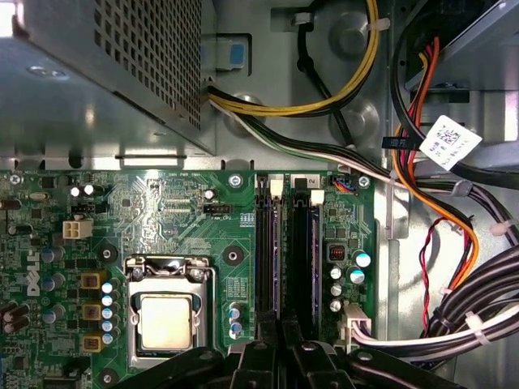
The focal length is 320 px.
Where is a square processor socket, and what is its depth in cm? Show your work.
Location: (163, 312)
Edges: (165, 294), (165, 350)
Apparent size = 350 − 294 = 56 px
Physical size ≈ 3.2 cm
Depth = focal length × physical size / apparent size = 320 × 3.2 / 56 = 18.3 cm
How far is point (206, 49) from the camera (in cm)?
16.8
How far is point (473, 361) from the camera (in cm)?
19.3
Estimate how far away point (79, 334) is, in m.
0.190
